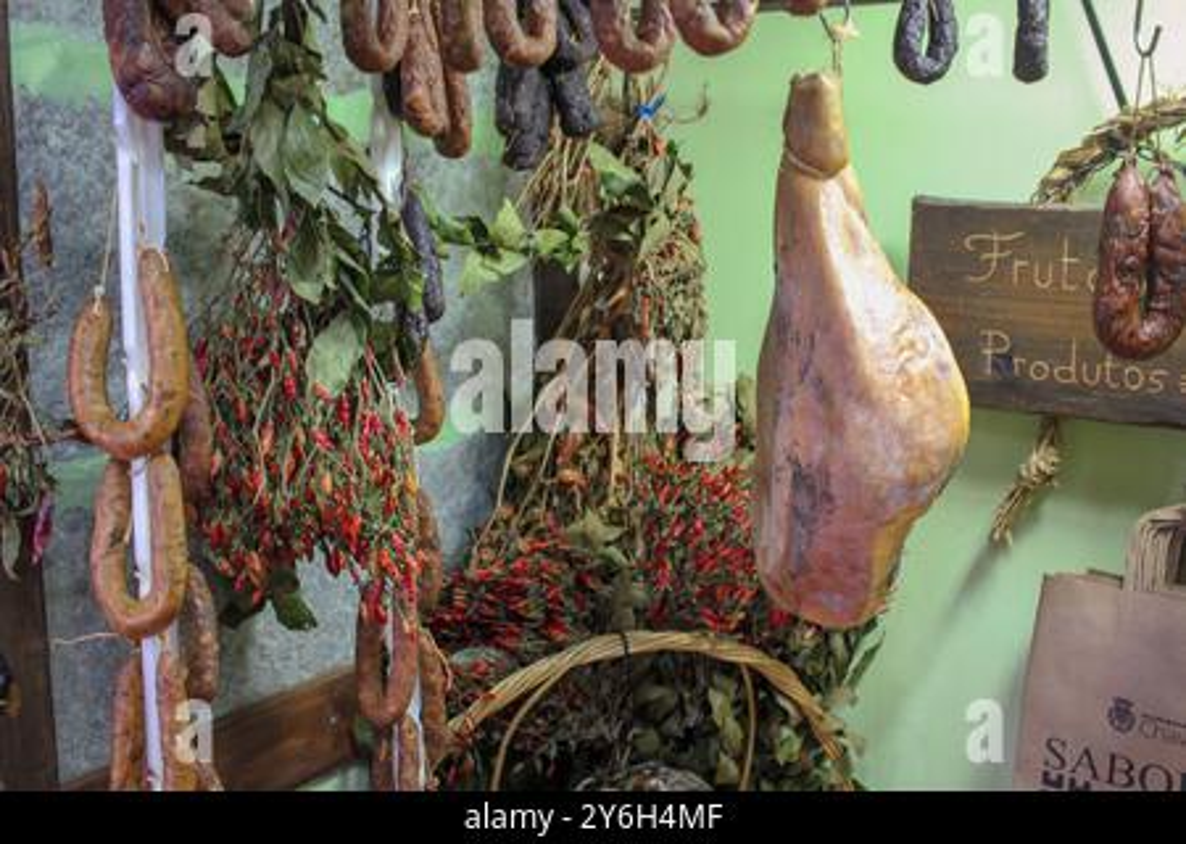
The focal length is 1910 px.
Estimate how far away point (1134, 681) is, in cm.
286.2
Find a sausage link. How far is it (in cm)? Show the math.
Location: (159, 365)
Opposite edges: (114, 454), (159, 251)
Apparent size = sqrt((159 - 114)**2 + (454 - 251)**2) = 208 px
Real size ~ 22.3 cm
Distance = focal length * real size / apparent size = 1910 * 22.3 / 208 = 204.8 cm
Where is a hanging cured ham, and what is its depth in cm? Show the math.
Location: (844, 386)
Opposite edges: (828, 75), (855, 623)
Apparent size = sqrt((855 - 828)**2 + (623 - 75)**2) = 549 px
Real size ~ 57.0 cm
Distance = focal length * real size / apparent size = 1910 * 57.0 / 549 = 198.3 cm
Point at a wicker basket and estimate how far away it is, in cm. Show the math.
Location: (636, 647)
Opposite edges: (451, 721), (805, 689)
Apparent size = sqrt((805 - 451)**2 + (721 - 689)**2) = 355 px
Real size ~ 51.9 cm
Distance = focal length * real size / apparent size = 1910 * 51.9 / 355 = 279.2 cm
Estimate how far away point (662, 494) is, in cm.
301.8
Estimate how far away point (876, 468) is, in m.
1.963
